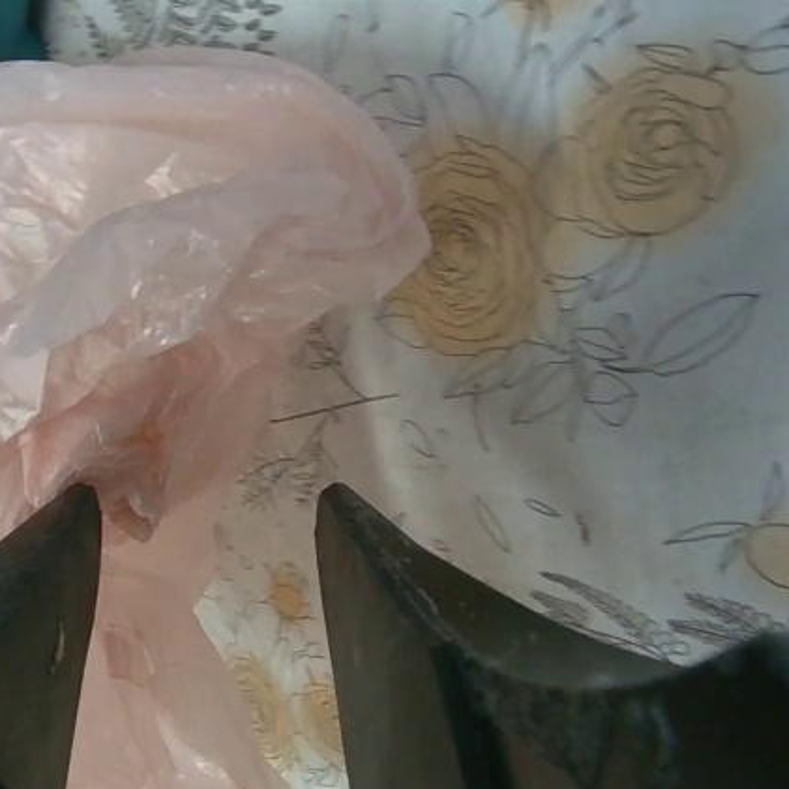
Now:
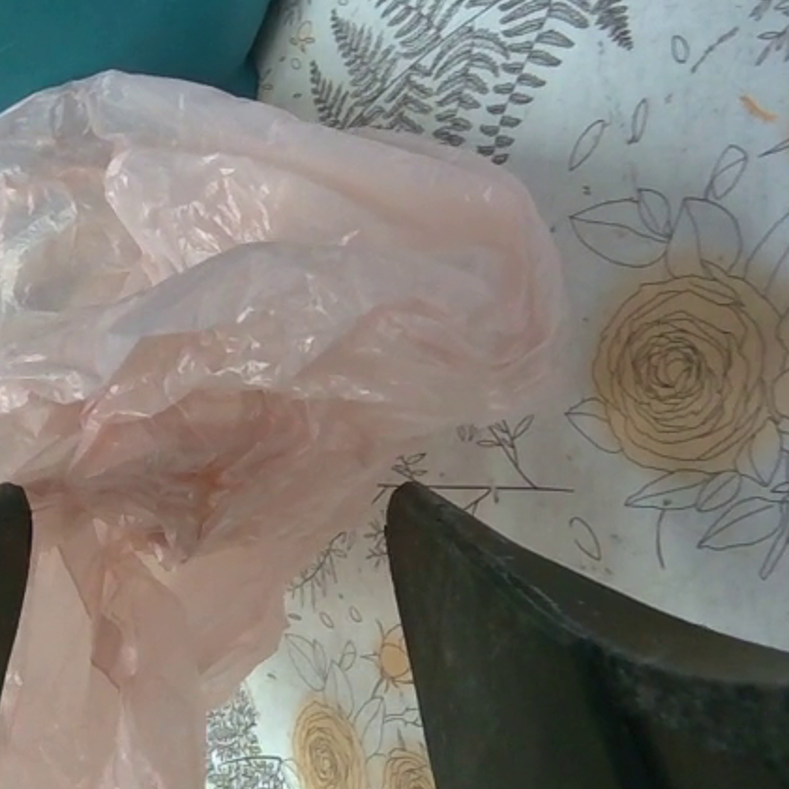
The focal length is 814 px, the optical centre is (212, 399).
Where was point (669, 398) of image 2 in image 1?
[458, 281]
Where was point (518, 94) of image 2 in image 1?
[267, 5]
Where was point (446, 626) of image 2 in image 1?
on the gripper
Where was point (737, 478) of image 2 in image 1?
[529, 348]
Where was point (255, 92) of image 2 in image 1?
[46, 59]
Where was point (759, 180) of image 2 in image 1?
[486, 43]
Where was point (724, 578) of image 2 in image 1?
[539, 448]
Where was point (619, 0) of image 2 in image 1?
out of view
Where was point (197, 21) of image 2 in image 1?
out of view
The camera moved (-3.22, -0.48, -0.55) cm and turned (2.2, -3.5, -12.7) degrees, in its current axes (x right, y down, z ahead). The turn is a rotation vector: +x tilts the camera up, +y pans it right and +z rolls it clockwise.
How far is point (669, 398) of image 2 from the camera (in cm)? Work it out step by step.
In image 1: (458, 281)
Lens distortion: small
With the camera's turn undone = (458, 281) rotated by (-2.2, 3.5, 12.7) degrees = (529, 374)
Parallax in x = 529 - 669 = -140 px
Pixels from centre = 529 - 212 = 317 px
Depth = (focal length × move right - pixels from centre × move ahead) / parallax = (814 × (-3.22) - 317 × (-0.55)) / (-140) = (-2621.08 - (-174.35)) / (-140) = -2446.73 / (-140) = 17.5 cm
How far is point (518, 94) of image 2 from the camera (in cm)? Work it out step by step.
In image 1: (267, 5)
Lens distortion: small
With the camera's turn undone = (267, 5) rotated by (-2.2, 3.5, 12.7) degrees = (397, 66)
Parallax in x = 397 - 518 = -121 px
Pixels from centre = 397 - 212 = 185 px
Depth = (focal length × move right - pixels from centre × move ahead) / parallax = (814 × (-3.22) - 185 × (-0.55)) / (-121) = (-2621.08 - (-101.75)) / (-121) = -2519.33 / (-121) = 20.8 cm
